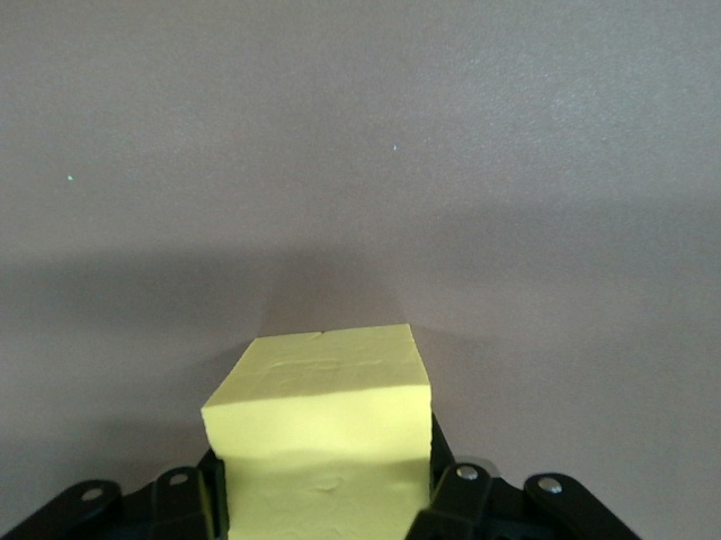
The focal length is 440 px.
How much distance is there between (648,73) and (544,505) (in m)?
0.152

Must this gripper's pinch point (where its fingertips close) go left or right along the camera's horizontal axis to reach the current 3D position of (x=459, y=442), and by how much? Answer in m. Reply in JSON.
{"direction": "right", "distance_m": 0.051}

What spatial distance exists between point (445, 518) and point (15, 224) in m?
0.186

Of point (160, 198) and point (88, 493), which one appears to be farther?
point (160, 198)

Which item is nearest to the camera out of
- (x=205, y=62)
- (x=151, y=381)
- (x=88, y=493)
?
(x=88, y=493)

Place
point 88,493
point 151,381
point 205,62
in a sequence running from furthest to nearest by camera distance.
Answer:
point 151,381 > point 205,62 > point 88,493

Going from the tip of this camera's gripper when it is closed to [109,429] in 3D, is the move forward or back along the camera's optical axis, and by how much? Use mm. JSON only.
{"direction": "forward", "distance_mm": 19}

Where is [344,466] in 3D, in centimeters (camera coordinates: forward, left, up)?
(11.8, 0.5, -5.3)

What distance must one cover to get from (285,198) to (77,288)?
0.301 ft

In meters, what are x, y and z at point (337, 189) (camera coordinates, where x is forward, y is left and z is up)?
(0.165, 0.010, 0.031)

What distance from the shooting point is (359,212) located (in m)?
0.166

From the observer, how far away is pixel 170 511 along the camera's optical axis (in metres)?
0.096

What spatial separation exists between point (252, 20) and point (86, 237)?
0.341 feet

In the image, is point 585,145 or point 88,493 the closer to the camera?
point 88,493

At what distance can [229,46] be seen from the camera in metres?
0.157

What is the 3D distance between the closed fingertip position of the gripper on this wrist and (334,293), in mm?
52

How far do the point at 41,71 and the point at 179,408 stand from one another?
139mm

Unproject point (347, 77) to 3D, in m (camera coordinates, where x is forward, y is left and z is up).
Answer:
(0.158, 0.006, 0.071)

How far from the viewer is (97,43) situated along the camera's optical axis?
15.7 cm

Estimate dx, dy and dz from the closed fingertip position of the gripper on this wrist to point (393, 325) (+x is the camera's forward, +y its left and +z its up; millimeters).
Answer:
(8, -23, 39)

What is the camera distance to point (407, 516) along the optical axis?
0.120 meters

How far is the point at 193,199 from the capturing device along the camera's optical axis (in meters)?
0.166

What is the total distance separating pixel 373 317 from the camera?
0.173 metres

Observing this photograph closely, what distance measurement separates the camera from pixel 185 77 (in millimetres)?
159

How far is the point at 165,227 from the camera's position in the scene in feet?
0.550

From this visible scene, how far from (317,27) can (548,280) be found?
12.8 centimetres
